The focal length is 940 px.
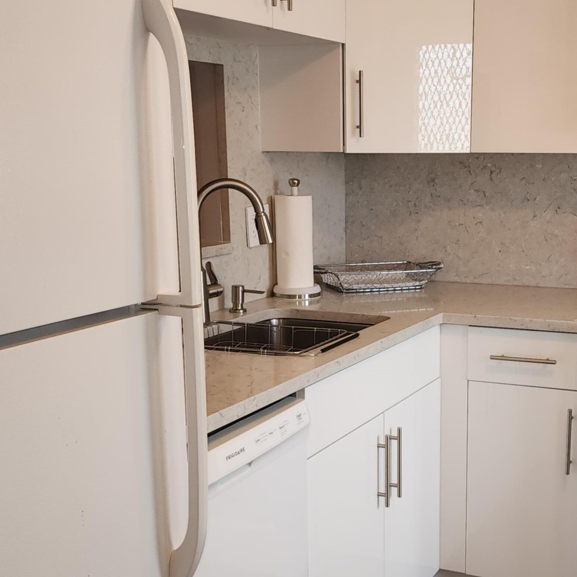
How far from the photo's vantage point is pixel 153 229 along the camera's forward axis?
1176 mm

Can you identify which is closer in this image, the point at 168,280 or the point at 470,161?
the point at 168,280

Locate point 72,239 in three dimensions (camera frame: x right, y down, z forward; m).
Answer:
(-0.23, -0.05, 1.06)

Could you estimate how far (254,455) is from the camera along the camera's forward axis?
164 cm

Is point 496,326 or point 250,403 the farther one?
point 496,326

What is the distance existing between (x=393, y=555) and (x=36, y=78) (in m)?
1.70

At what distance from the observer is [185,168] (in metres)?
1.18

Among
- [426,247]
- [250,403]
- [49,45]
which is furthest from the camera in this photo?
[426,247]

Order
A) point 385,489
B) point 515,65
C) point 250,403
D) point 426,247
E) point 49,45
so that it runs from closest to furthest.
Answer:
point 49,45 → point 250,403 → point 385,489 → point 515,65 → point 426,247

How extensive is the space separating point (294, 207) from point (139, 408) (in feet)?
5.36

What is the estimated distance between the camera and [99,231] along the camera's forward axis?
3.61ft

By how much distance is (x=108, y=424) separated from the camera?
1124 mm

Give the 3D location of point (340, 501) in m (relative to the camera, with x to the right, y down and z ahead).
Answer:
(0.11, 0.47, 2.05)

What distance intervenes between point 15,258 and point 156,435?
12.7 inches

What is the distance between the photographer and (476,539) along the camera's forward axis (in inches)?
102

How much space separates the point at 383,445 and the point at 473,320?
1.56 feet

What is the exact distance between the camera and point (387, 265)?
2.96 meters

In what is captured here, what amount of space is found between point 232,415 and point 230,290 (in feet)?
3.45

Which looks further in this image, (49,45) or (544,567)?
(544,567)

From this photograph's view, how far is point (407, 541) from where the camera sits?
7.97 ft

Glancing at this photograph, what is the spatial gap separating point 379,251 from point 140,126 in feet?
7.14

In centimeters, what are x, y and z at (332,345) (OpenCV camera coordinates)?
(10, 13, 213)

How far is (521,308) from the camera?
2.58m
